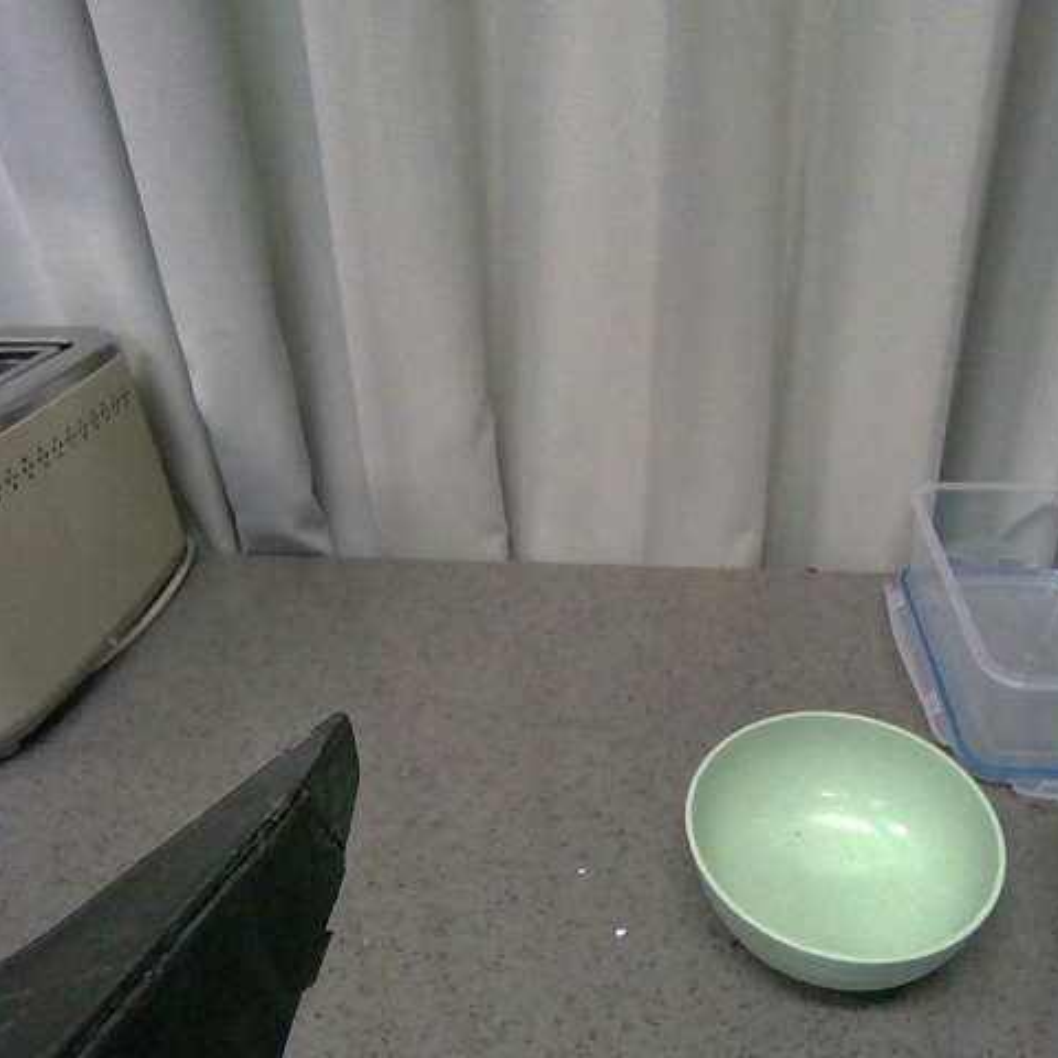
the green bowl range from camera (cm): 42.9
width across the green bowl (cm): 13.3
